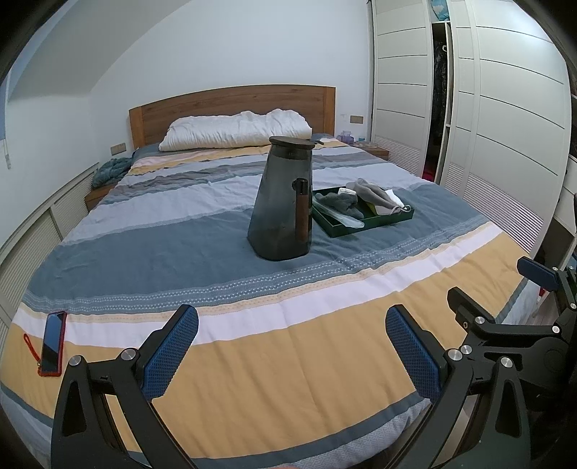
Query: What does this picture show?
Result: It shows a bedroom with several objects resting on a striped bed, seen past my black gripper fingers.
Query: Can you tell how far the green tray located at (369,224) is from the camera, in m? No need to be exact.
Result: 0.53 meters
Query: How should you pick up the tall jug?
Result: Grip it firmly by its handle and keep it upright as you lift.
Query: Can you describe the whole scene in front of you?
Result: I'm looking across a large bed with a wooden headboard, a white pillow and a cover striped in blue-grey, white and tan. A tall dark jug and a tray of cloth items sit on the bed, and a phone lies near its left edge. Behind it are white walls and, to the right, a pale wardrobe standing partly open.
